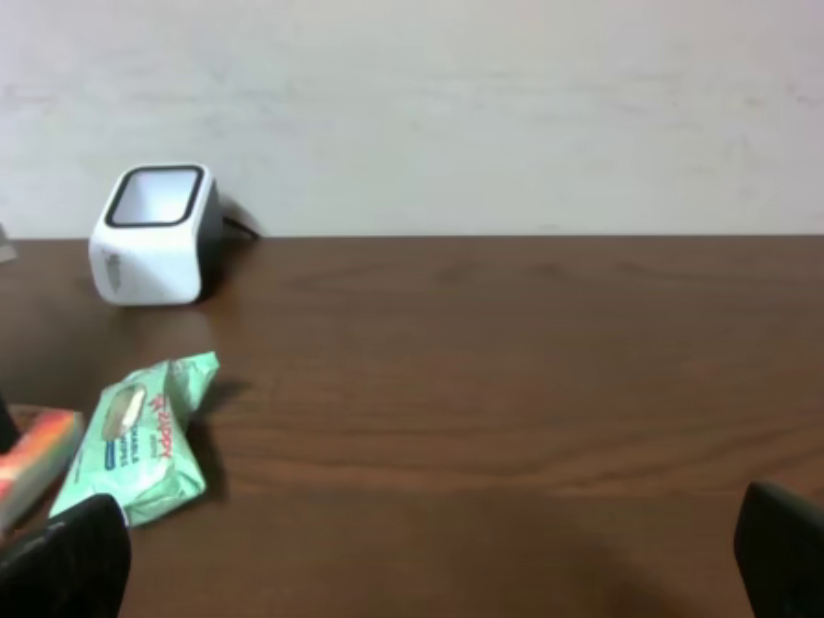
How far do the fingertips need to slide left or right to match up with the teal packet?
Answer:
Maybe 0.142 meters left.
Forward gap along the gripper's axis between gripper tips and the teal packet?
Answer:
Estimated 0.165 meters.
